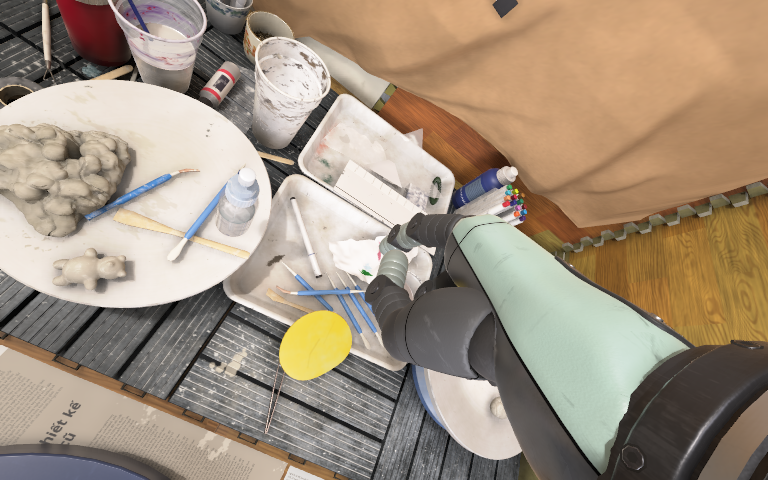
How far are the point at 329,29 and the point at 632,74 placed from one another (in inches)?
20.14

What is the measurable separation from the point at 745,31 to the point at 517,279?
0.60 metres

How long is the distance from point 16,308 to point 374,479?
1.599 ft

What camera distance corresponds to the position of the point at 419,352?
110 millimetres

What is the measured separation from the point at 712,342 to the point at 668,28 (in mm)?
469

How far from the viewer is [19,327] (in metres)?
0.34

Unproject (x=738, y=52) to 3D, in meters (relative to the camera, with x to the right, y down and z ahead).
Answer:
(0.476, -0.252, 0.429)

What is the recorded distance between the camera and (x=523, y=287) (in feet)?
0.29

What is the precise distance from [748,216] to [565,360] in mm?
771

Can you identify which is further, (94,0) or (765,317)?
(765,317)

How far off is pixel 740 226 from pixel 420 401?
24.93 inches

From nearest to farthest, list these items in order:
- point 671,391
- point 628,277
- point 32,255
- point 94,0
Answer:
point 671,391, point 32,255, point 94,0, point 628,277

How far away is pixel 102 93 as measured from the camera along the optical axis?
38.0 cm

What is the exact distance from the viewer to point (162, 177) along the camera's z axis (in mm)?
377

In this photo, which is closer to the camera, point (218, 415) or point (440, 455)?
point (218, 415)

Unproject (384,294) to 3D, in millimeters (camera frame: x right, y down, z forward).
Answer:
(0, 26, 153)

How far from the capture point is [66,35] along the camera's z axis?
0.45 m

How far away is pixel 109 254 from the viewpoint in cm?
33.6

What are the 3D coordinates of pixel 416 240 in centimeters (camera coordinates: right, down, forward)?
(1.9, 0.0, 18.5)

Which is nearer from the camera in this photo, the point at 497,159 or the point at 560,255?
the point at 497,159

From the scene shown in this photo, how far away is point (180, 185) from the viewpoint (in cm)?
39.1

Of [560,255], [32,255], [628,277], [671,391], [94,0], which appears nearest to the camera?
[671,391]

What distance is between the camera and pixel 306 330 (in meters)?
0.46
